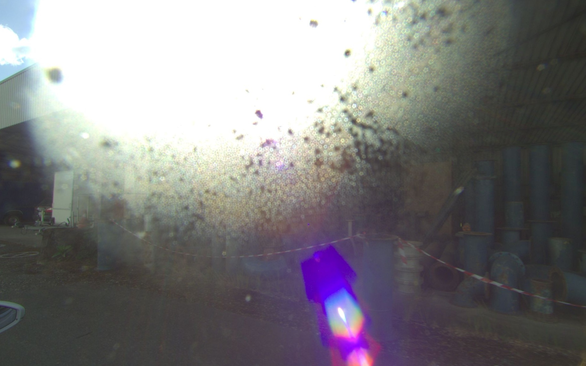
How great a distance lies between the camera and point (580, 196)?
5625mm

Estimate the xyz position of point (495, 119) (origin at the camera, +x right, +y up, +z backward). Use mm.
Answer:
(8101, 2429, -12145)

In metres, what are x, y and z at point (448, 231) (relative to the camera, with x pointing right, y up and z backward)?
(5.30, -1.57, -10.27)

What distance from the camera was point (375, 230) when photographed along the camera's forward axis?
29.6 feet

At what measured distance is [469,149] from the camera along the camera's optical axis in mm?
15983

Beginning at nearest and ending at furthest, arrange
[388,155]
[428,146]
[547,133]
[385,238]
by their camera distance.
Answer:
[385,238], [547,133], [428,146], [388,155]

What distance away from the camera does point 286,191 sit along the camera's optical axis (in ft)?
57.3

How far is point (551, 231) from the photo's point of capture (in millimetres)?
5496

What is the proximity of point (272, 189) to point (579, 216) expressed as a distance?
11945 mm

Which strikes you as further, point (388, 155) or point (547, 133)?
point (388, 155)

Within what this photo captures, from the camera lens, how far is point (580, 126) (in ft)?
40.2

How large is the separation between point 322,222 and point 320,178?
1213 centimetres

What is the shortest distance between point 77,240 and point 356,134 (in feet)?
39.5

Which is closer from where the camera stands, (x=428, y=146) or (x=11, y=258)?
(x=11, y=258)

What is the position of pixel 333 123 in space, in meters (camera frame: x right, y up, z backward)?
(1.82, 2.59, -13.71)

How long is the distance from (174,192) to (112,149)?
116 inches

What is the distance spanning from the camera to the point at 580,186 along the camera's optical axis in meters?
5.63

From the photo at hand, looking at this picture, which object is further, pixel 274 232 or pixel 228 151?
pixel 228 151

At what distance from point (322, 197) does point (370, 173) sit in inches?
140

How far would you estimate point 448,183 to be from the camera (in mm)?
10557

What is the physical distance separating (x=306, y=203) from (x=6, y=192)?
1584 cm

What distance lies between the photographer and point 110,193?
26.0 feet

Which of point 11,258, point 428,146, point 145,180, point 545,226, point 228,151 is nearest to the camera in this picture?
point 545,226
